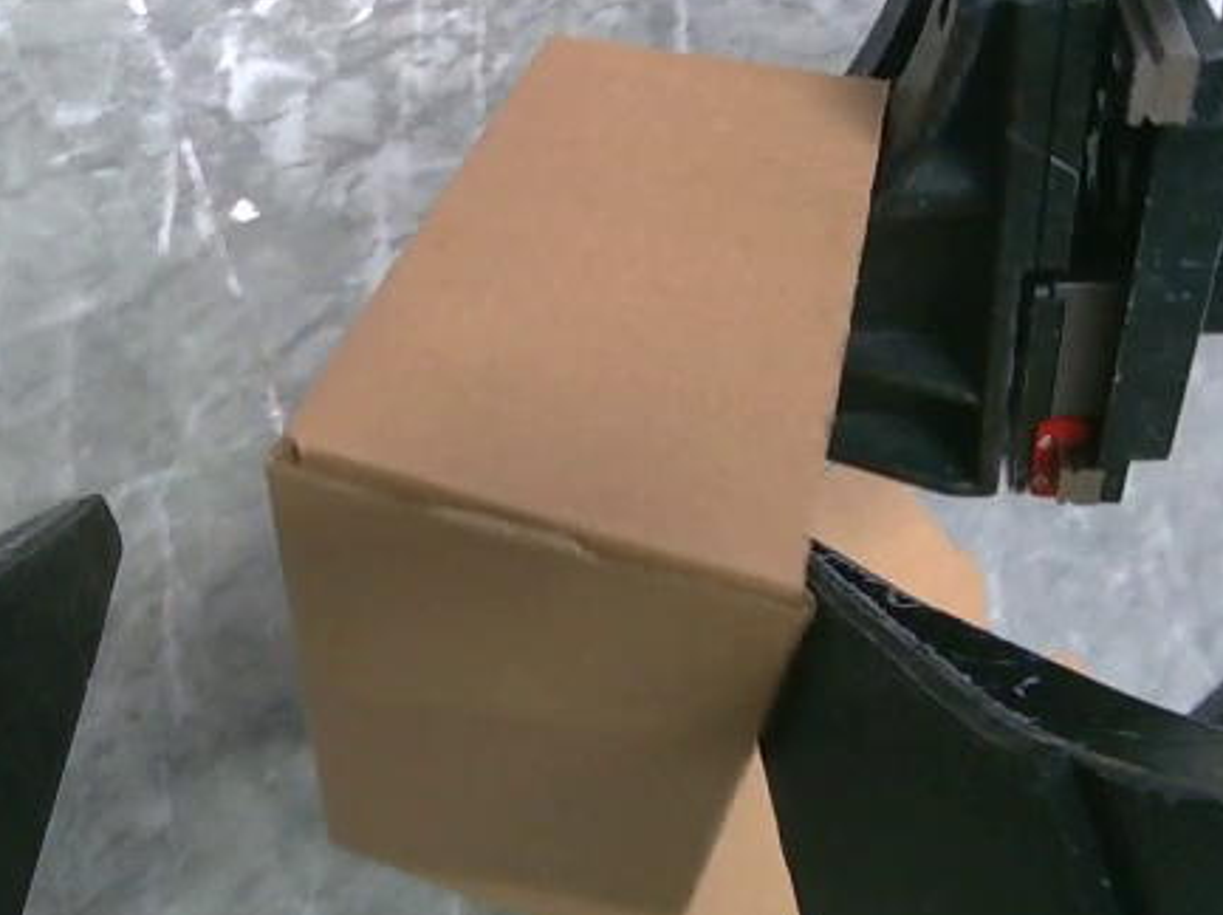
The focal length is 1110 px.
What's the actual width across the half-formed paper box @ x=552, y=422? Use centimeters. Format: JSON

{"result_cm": 6}

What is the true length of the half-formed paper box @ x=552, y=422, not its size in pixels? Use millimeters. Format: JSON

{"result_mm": 143}

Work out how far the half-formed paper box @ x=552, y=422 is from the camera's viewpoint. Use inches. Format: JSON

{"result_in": 5}

